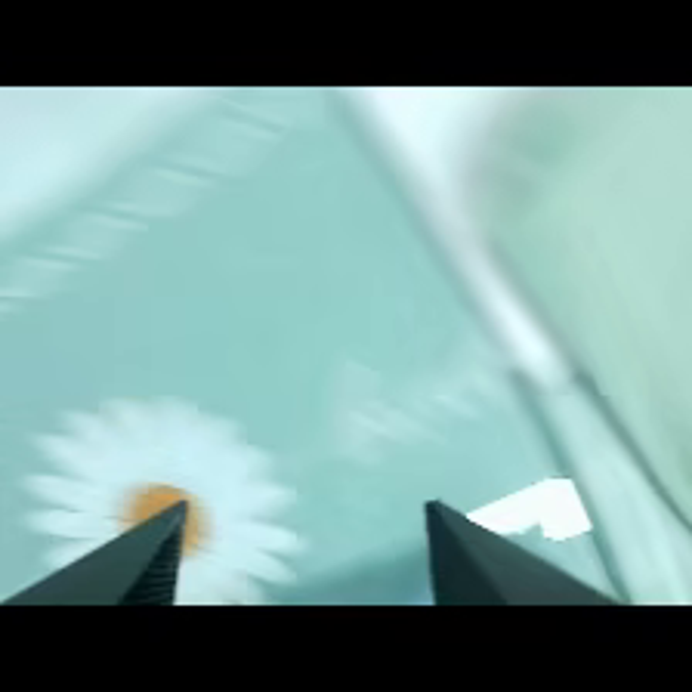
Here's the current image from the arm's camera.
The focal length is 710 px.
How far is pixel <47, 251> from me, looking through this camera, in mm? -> roughly 323 mm
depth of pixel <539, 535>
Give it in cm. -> roughly 39.0 cm
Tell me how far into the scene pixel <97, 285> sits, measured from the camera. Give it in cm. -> roughly 32.9 cm
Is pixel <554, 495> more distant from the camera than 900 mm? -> no
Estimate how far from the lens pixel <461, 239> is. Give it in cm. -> roughly 33.9 cm
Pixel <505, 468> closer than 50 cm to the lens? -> yes
